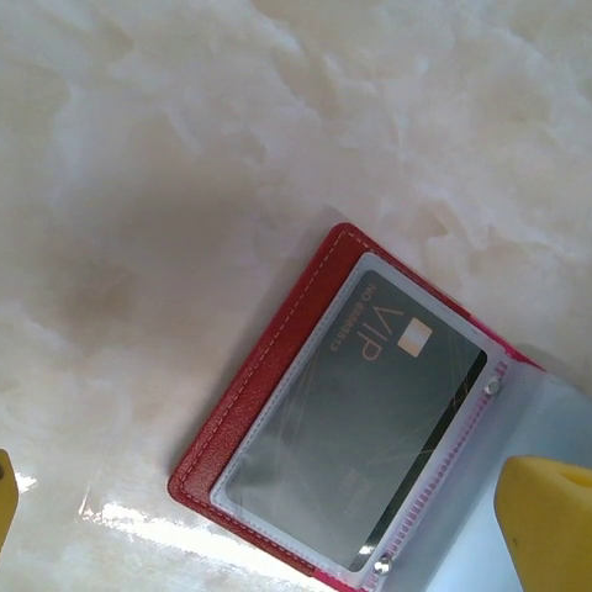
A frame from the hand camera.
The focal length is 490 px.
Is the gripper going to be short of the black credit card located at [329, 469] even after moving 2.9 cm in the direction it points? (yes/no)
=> Yes
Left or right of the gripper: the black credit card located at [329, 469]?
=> Right
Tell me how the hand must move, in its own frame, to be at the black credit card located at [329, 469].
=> Right by 2.4 cm, down by 4.5 cm, forward by 4.7 cm
